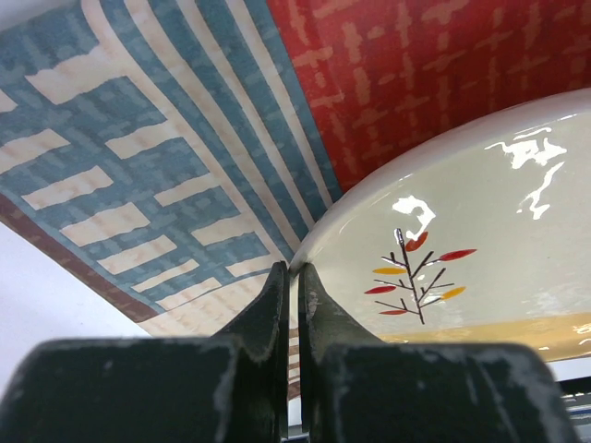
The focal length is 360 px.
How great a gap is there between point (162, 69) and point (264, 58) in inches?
1.10

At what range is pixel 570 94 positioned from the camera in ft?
0.33

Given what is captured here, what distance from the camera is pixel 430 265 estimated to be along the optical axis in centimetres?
16.4

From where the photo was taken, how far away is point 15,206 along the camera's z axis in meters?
0.13

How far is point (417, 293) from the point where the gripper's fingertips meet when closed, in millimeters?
72

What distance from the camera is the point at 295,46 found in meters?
0.10

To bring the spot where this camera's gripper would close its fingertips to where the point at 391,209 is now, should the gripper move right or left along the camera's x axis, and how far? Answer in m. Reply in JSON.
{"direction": "right", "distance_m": 0.035}

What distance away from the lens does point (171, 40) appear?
0.300ft

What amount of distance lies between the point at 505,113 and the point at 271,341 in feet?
0.30

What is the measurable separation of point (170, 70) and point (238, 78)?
1.9 centimetres

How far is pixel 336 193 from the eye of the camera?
14.2cm

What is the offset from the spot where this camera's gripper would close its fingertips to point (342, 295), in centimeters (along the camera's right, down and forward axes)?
(2.2, 1.7, 2.4)

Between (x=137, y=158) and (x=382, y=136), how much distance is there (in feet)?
0.28

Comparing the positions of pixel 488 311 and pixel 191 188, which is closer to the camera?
pixel 191 188

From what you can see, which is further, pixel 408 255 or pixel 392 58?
pixel 408 255

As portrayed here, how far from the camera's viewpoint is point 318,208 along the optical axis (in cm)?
14.8

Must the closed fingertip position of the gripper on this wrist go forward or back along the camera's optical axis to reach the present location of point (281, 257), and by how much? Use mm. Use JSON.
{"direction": "forward", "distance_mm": 22}

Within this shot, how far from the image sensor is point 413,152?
114 mm

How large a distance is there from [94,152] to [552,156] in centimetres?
15.3

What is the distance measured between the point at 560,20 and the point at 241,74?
8.9 centimetres

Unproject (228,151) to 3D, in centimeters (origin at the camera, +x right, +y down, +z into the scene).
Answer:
(-2.5, -2.4, 12.4)

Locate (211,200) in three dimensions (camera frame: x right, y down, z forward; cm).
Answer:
(-3.5, -0.8, 14.2)

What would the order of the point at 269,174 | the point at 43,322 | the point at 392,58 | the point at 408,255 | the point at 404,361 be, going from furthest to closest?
the point at 43,322 → the point at 408,255 → the point at 269,174 → the point at 392,58 → the point at 404,361

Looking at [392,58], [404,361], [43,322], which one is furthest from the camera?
[43,322]

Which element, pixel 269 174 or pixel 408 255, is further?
pixel 408 255

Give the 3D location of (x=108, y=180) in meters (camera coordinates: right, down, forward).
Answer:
(-0.069, -0.014, 0.128)

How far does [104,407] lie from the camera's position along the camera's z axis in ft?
0.10
